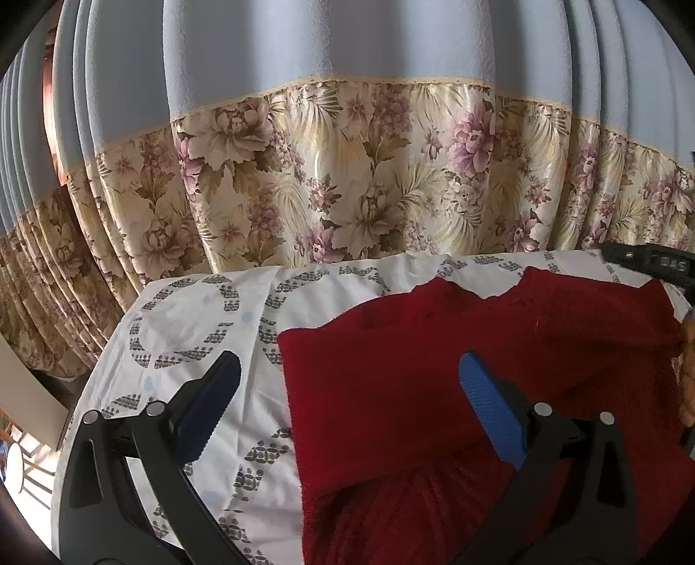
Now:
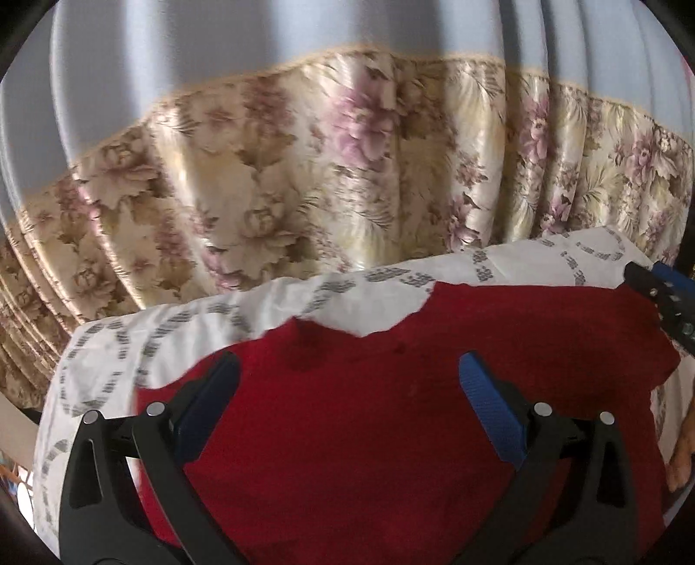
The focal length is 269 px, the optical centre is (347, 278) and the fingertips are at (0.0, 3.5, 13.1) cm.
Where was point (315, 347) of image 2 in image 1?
[460, 298]
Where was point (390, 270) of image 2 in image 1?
[490, 258]
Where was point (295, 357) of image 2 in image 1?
[450, 303]
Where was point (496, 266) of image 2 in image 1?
[560, 264]
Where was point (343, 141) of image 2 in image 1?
[458, 152]
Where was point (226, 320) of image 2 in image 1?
[365, 279]
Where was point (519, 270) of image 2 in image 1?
[576, 269]
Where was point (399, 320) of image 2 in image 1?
[506, 290]
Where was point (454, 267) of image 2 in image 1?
[532, 261]
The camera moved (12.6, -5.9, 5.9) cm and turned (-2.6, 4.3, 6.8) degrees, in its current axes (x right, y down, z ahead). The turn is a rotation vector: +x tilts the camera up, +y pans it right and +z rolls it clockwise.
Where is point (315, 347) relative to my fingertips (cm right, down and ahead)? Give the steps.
Match in image 1: (460, 298)
Lens distortion: too large to triangulate
Depth ≈ 20.9 cm
Right of the camera ≈ -2.6 cm
Down from the camera ≈ 5.5 cm
From the fingertips = (right, down, depth) - fingertips = (-2.6, 5.5, 20.9) - (0.0, 3.5, 13.1) = (-2.6, 2.0, 7.8) cm
Between the fingers? no
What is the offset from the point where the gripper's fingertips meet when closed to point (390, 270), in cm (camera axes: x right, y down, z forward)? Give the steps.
Match in image 1: (490, 258)
Lens distortion: too large to triangulate
Depth ≈ 29.7 cm
Right of the camera = (x - centre x) · depth / focal length = (390 - 347) · 29.7 / 269 = 4.7 cm
Down from the camera = (y - centre y) · depth / focal length = (270 - 278) · 29.7 / 269 = -0.9 cm
From the fingertips = (right, down, depth) - fingertips = (4.7, -0.9, 29.7) - (0.0, 3.5, 13.1) = (4.7, -4.4, 16.6) cm
Between the fingers? no
